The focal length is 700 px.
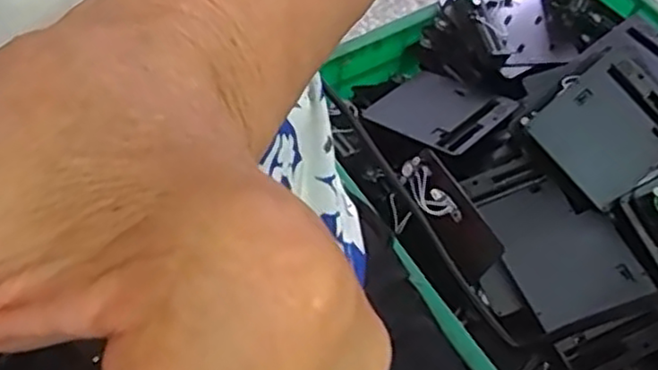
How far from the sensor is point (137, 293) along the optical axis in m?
0.084

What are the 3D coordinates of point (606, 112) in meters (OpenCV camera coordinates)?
(0.279, -0.073, 0.712)

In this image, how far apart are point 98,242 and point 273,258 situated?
2.5 cm

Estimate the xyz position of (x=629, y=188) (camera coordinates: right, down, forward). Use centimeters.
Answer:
(29.0, 0.3, 68.7)

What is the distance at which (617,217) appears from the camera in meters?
0.678

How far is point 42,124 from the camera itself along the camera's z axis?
0.336 feet

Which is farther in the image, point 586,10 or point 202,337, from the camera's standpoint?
point 586,10

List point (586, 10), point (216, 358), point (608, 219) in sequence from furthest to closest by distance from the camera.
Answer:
point (586, 10) → point (608, 219) → point (216, 358)

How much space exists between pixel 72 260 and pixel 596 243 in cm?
65.9

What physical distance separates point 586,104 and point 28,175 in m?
0.687

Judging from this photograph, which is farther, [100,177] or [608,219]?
[608,219]

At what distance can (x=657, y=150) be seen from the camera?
70.4 centimetres

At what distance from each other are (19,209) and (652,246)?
0.666 m

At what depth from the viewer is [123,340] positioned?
3.33 inches

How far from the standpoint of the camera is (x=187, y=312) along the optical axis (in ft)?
0.262

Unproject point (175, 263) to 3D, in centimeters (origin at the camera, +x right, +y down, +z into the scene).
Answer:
(-1.8, 0.9, 8.2)

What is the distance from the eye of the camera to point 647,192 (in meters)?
0.667

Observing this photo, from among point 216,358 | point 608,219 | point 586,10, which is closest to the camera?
point 216,358

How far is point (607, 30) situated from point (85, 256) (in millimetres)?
869

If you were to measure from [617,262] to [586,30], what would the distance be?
0.323m

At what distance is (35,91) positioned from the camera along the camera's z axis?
10.5cm

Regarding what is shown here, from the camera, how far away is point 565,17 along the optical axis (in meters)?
0.854

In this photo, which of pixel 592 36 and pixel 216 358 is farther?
pixel 592 36
